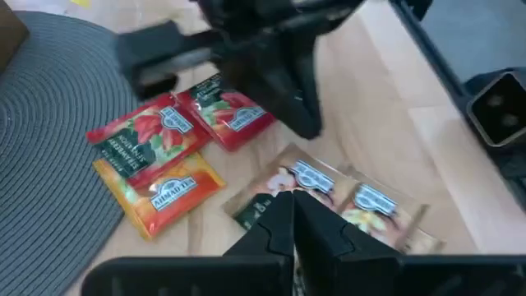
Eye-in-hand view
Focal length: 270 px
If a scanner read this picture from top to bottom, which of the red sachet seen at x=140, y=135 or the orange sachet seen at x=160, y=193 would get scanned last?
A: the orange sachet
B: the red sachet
A
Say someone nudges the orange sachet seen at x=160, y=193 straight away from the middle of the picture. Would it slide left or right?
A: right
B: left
B
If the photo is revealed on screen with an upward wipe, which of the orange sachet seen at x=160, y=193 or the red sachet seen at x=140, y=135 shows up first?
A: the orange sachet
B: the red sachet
A
